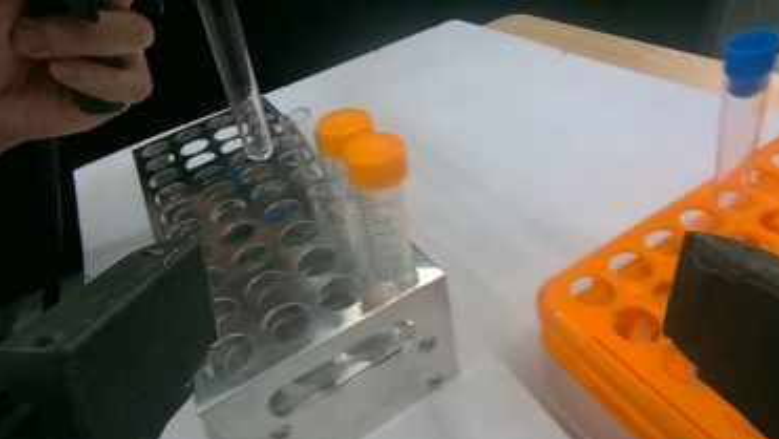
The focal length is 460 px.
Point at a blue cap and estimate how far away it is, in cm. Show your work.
Pixel: (754, 45)
Edges: (754, 30), (754, 93)
Span in pixels = 93 - 30 = 63 px
Physical span ≈ 2.2 cm
Distance from the camera = focal length · physical span / span in pixels = 460 · 2.2 / 63 = 16.1 cm
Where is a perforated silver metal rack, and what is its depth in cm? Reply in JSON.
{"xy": [328, 353], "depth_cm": 17.0}
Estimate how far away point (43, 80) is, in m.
0.243
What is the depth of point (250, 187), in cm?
25.0
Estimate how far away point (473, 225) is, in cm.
30.9
